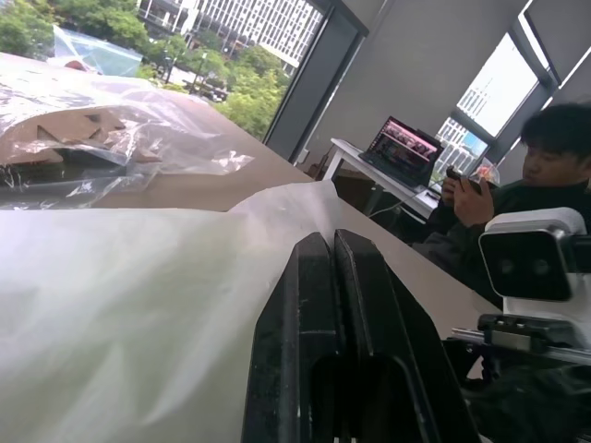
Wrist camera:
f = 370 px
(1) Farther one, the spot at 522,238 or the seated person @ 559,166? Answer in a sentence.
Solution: Out of the spot at 522,238 and the seated person @ 559,166, the one further from the camera is the seated person @ 559,166.
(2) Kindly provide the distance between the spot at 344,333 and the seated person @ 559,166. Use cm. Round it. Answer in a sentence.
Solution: The segment joining the spot at 344,333 and the seated person @ 559,166 has a length of 107cm.
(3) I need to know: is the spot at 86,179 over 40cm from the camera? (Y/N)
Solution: N
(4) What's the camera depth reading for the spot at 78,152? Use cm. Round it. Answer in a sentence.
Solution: The range from the camera to the spot at 78,152 is 32cm.
